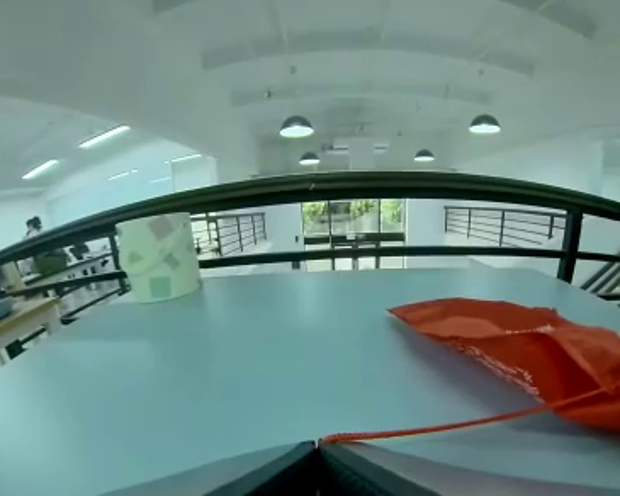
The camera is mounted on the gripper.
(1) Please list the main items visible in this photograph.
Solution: Table, red fabric item with cord, pale patterned cylindrical object, black railings, hanging lamps, gripper tips
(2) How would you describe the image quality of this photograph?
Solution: The image is somewhat soft and hazy, with noticeable wide-angle distortion.
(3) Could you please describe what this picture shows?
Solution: A gripper is positioned at a pale table holding a red fabric item with a cord and a light-coloured patterned cylinder, with black railings and a bright, white-walled interior beyond.
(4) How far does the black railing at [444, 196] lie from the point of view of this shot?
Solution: 74 cm
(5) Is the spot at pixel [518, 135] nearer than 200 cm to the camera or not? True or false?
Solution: False
